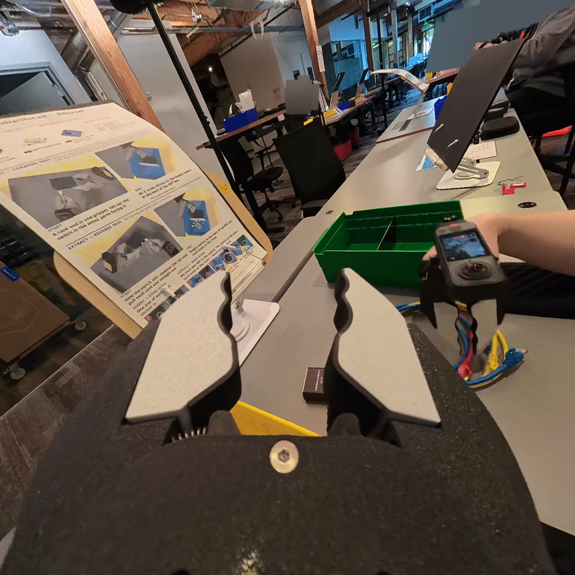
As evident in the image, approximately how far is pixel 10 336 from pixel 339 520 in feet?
10.422

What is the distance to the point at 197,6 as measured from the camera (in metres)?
4.257

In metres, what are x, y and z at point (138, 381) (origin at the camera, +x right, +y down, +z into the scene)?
(-0.042, 0.026, 0.068)

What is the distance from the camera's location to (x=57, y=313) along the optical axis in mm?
2328

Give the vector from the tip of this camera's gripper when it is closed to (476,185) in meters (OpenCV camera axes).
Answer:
(0.656, -0.345, 0.691)

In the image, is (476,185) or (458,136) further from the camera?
(476,185)

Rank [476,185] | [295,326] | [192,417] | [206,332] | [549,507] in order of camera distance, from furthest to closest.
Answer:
[476,185] > [295,326] > [549,507] > [206,332] > [192,417]

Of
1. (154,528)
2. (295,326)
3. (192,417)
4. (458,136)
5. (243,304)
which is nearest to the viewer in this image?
(154,528)

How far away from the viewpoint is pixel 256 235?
1.794 ft

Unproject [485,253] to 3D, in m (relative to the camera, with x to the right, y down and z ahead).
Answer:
(0.201, -0.034, 0.244)

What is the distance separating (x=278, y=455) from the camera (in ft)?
0.168

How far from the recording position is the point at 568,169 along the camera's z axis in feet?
4.770

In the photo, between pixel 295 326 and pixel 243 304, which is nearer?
pixel 295 326

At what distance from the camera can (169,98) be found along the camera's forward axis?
4.561 meters

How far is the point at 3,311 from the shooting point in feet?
6.708

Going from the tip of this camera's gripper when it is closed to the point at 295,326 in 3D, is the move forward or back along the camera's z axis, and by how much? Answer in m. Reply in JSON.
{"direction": "forward", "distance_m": 0.401}

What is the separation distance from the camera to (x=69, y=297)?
3026 millimetres

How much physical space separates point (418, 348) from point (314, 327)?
44.8 centimetres

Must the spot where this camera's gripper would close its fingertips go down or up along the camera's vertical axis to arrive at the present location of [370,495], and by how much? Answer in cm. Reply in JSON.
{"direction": "down", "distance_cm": 4.7}

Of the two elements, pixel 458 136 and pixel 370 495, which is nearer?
pixel 370 495

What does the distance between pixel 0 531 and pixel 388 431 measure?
2.110 m

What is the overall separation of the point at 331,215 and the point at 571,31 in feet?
6.019

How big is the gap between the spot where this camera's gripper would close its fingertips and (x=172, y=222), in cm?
36.0

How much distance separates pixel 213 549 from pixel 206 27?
7048 mm

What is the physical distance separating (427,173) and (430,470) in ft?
4.269

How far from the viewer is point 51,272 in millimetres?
2919

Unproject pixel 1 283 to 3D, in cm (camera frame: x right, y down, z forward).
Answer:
(-240.6, -3.7, 202.9)
